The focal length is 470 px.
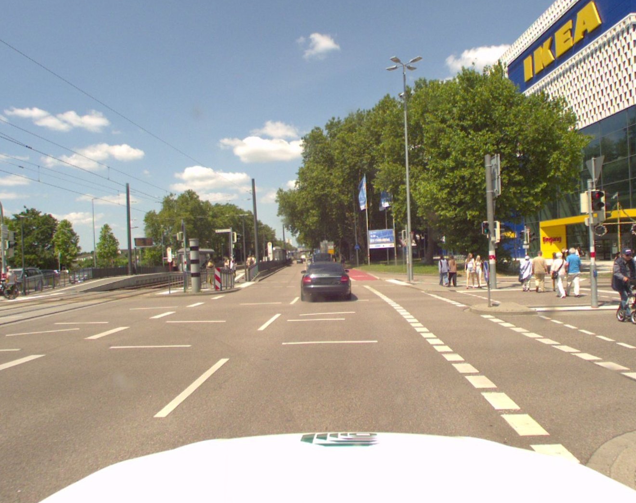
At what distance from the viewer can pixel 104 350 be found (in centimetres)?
817

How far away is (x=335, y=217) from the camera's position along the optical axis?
7599 centimetres

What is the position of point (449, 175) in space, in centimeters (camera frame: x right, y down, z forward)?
(1089, -613, 3807)

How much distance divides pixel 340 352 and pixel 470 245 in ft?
109

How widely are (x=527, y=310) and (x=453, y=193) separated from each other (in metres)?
25.7

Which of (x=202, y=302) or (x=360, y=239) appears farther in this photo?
(x=360, y=239)

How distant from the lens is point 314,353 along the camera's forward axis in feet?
24.4

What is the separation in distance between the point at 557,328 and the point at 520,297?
24.4 ft

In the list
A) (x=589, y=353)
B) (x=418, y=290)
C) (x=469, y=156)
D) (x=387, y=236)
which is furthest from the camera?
(x=387, y=236)

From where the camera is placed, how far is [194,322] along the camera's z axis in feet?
38.4

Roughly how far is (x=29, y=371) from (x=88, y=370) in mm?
797

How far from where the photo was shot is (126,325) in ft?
37.2

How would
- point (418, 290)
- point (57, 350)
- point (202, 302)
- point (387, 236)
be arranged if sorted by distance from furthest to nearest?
point (387, 236)
point (418, 290)
point (202, 302)
point (57, 350)

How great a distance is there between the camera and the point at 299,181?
68401 millimetres

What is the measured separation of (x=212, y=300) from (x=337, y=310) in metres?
6.77

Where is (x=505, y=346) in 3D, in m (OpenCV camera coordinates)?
(3.08, 1.53, 7.54)

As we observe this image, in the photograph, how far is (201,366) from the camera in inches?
261

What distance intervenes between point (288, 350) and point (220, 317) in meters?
5.17

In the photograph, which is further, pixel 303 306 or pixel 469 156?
pixel 469 156

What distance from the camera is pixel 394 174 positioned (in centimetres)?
4924

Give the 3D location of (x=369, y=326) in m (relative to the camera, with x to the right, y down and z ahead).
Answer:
(1.16, 1.62, 10.22)

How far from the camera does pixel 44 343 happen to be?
29.4ft

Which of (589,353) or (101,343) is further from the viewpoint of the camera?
(101,343)
